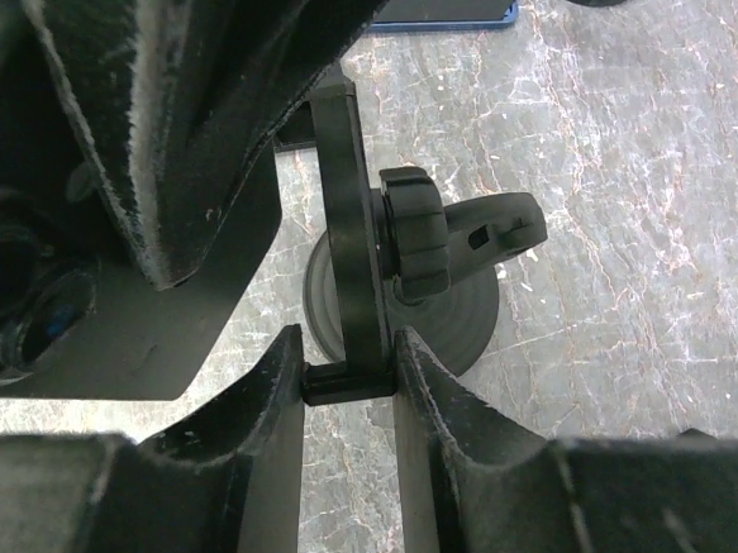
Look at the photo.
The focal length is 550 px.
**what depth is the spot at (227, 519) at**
2.1 inches

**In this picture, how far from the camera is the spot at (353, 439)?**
11.8 inches

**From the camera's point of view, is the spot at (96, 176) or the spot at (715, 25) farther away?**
The spot at (715, 25)

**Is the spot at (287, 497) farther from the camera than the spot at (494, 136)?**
No

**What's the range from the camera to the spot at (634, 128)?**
14.6 inches

